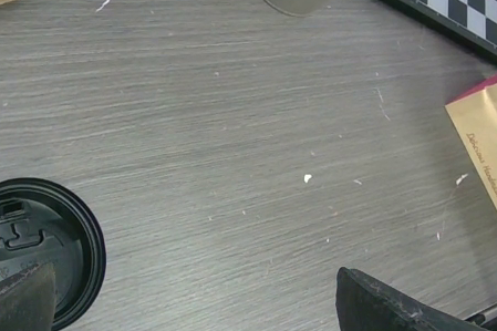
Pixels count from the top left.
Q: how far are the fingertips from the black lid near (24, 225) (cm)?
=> 17
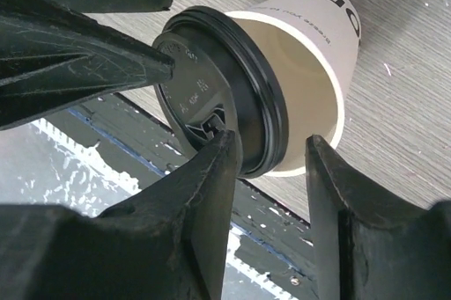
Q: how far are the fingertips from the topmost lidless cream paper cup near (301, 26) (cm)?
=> 5
